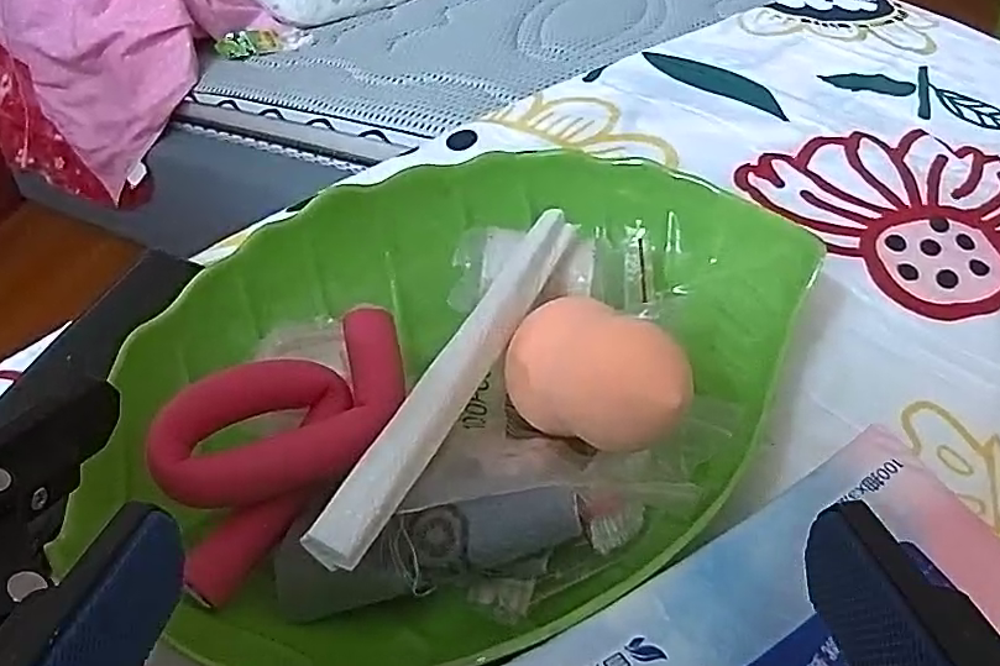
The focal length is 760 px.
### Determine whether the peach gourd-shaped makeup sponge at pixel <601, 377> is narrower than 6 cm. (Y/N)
Y

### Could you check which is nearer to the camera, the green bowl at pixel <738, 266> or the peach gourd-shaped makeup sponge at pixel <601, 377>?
The peach gourd-shaped makeup sponge

